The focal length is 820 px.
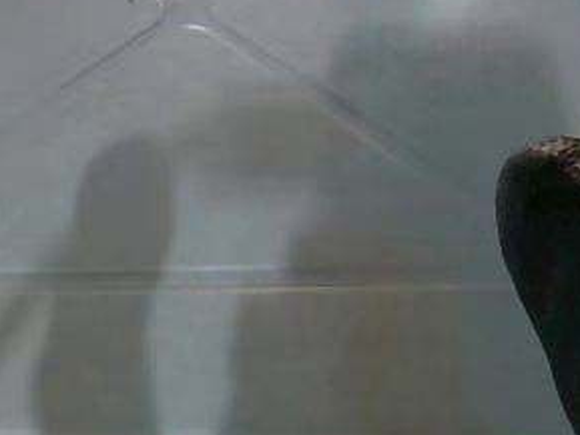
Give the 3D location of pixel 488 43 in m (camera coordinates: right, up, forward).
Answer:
(0.043, 0.039, 0.183)

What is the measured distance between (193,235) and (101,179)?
0.086 feet

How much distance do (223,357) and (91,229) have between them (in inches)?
1.58

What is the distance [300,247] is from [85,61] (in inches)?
3.14

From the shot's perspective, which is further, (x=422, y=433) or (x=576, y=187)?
(x=422, y=433)

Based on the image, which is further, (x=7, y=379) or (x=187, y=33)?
(x=187, y=33)

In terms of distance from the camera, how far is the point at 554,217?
0.09 meters

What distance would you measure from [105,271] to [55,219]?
1.8 cm

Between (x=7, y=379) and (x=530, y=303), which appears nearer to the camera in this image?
(x=530, y=303)

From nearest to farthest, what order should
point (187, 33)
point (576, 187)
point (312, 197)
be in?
point (576, 187) < point (312, 197) < point (187, 33)

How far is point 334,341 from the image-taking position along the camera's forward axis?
0.14 metres

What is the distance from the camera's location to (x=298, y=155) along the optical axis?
0.17m

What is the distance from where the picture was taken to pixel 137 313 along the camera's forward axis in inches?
5.67

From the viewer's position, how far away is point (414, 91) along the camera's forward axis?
6.86 inches

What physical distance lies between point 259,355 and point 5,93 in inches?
3.82

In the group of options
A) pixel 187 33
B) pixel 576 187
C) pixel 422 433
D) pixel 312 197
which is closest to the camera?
pixel 576 187

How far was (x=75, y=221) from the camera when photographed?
0.16 meters

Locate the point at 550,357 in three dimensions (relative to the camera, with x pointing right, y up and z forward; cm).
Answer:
(2.9, -1.5, 9.7)

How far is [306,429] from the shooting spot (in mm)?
128

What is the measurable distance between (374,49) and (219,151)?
4.5 cm

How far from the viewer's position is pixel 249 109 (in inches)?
6.89

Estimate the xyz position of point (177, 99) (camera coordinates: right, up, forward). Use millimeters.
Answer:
(-25, 26, 180)

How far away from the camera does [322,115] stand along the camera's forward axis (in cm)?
17.2
